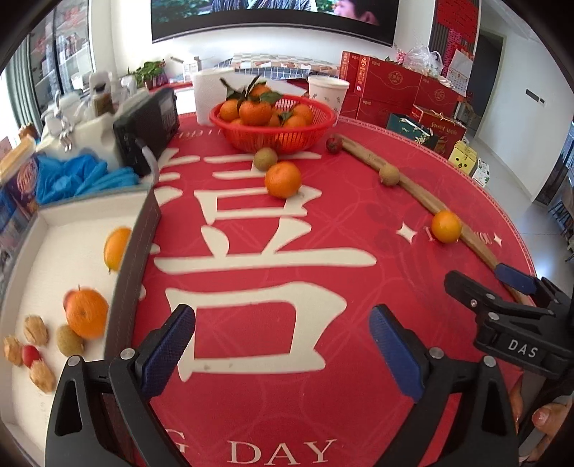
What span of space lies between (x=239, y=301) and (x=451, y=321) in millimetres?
180

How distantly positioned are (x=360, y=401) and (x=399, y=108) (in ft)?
5.109

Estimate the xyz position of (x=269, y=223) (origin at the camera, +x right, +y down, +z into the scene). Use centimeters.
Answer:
(-1.1, -2.0, 19.7)

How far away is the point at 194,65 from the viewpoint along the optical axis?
1.102 metres

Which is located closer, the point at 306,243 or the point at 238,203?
the point at 306,243

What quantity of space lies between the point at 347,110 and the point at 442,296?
135.9 cm

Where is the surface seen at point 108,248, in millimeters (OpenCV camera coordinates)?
(-135, 3, 133)

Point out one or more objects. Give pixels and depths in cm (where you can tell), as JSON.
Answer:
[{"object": "kiwi", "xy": [265, 159], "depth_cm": 23.0}, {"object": "black radio", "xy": [146, 131], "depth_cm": 21.4}, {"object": "mandarin", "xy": [283, 179], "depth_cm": 19.7}, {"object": "white tray", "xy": [32, 251]}]

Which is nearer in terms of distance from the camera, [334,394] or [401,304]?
[334,394]

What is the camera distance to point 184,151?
277 millimetres

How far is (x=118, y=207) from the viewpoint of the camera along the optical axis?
0.181m

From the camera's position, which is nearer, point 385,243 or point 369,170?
point 385,243

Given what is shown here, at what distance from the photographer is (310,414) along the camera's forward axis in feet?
0.350

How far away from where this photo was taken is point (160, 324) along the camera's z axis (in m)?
0.136

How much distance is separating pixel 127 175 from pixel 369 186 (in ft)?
0.953

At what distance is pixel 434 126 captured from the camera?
1024 millimetres

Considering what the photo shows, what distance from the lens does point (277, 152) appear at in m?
0.255

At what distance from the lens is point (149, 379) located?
0.057 meters
